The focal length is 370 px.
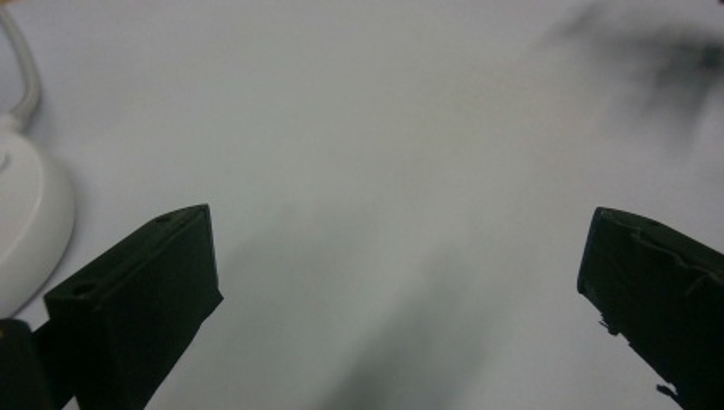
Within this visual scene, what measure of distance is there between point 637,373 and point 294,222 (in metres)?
0.182

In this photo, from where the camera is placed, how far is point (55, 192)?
0.174 metres

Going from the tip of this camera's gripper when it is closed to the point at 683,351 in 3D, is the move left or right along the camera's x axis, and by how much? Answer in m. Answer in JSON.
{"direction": "right", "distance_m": 0.047}

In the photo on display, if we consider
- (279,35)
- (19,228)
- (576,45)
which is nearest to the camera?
(19,228)

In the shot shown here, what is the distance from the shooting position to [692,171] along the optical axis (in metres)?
0.247

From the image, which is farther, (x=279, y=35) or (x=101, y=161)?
(x=279, y=35)

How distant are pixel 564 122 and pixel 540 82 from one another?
0.042m

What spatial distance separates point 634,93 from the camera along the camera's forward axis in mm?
289

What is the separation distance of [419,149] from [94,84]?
221mm

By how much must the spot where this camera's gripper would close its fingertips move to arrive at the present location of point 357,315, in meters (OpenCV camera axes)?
(-0.012, 0.045, 0.063)

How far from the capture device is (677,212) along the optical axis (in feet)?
0.744

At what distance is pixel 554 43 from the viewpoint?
12.53 inches

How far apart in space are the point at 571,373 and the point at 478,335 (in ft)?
0.145

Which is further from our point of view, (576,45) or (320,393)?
(576,45)

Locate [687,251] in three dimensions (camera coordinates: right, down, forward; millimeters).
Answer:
(59, 8, 66)

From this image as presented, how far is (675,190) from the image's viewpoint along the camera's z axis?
0.775ft

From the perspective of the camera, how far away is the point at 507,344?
175mm

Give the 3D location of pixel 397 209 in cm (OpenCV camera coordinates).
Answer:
(2.0, 0.2, 21.2)

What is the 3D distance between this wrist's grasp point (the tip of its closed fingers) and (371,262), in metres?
0.082

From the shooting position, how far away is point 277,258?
18.9cm

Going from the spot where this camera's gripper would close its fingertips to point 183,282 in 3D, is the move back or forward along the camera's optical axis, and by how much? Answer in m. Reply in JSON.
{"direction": "back", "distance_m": 0.038}

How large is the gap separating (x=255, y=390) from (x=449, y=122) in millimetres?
198

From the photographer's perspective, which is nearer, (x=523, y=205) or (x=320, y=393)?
(x=320, y=393)

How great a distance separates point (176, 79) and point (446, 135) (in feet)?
0.623

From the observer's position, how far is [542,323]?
0.597 feet

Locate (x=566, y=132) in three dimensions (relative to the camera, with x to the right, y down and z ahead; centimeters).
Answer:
(14.3, -5.1, 25.8)

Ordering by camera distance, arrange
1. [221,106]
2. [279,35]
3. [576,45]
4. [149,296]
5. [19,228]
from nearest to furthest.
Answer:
[149,296]
[19,228]
[221,106]
[279,35]
[576,45]
